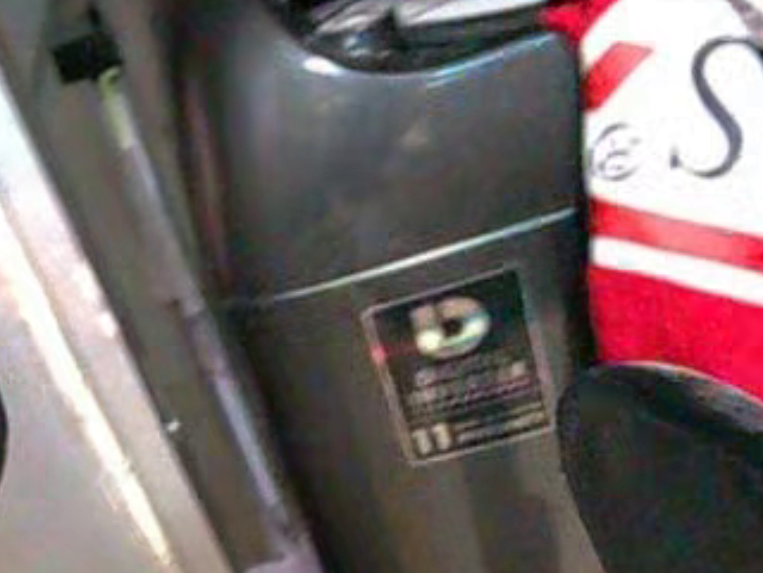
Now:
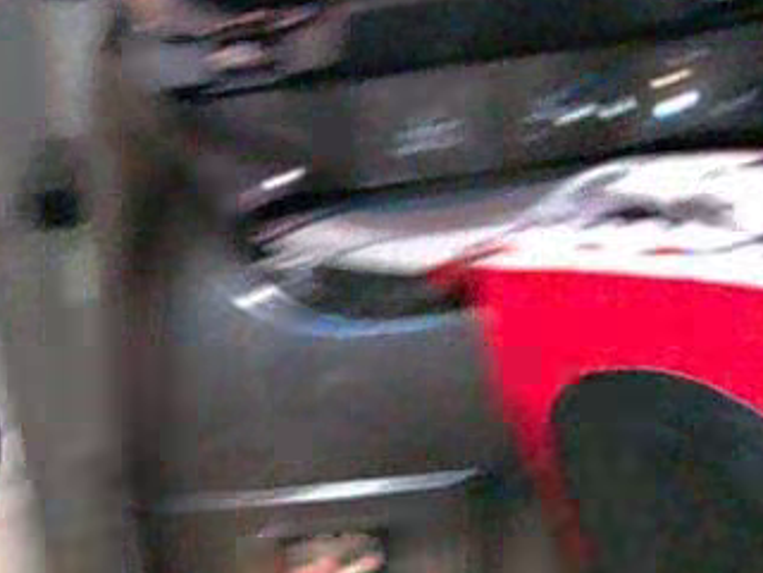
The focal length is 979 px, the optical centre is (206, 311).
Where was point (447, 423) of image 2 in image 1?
[537, 160]
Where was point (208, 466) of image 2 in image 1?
[296, 256]
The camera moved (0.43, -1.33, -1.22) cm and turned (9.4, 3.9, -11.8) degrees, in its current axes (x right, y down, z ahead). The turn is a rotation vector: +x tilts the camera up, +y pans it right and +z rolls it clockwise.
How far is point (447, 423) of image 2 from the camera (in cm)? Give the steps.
In image 1: (537, 160)
Lens distortion: small
Without the rotation = (537, 160) rotated by (-9.4, -3.9, 11.8) degrees = (470, 384)
Shift in y = 384 − 423 = -39 px
Pixels from centre = 384 − 311 = 73 px
Depth = (focal length × move down − pixels from centre × move ahead) / shift = (979 × (-1.33) − 73 × (-1.22)) / (-39) = (-1302.07 − (-89.06)) / (-39) = -1213.01 / (-39) = 31.1 cm
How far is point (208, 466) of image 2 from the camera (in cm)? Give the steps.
In image 1: (296, 256)
Lens distortion: small
Without the rotation = (296, 256) rotated by (-9.4, -3.9, 11.8) degrees = (223, 429)
Shift in y = 429 − 466 = -37 px
Pixels from centre = 429 − 311 = 118 px
Depth = (focal length × move down − pixels from centre × move ahead) / shift = (979 × (-1.33) − 118 × (-1.22)) / (-37) = (-1302.07 − (-143.96)) / (-37) = -1158.11 / (-37) = 31.3 cm
